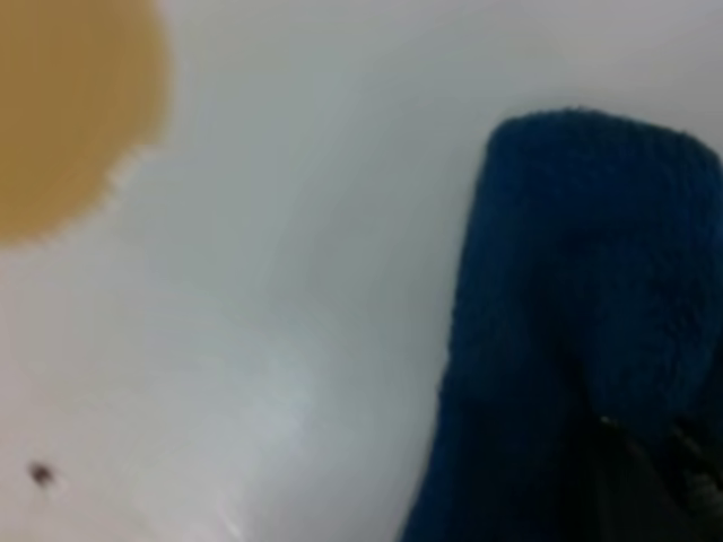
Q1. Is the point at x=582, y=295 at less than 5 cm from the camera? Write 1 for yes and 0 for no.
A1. 0

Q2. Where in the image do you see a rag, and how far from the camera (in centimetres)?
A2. x=576, y=328, 12 cm

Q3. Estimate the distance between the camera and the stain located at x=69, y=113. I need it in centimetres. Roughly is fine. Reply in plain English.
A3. The depth of the stain located at x=69, y=113 is 13 cm.

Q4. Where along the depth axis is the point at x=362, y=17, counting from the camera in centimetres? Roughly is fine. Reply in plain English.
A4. Measured from the camera, the point at x=362, y=17 is 14 cm away.

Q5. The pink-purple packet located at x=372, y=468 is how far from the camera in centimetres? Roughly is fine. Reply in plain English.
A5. I don't see a pink-purple packet.

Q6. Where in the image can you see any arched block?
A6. The camera can't see the arched block from here.

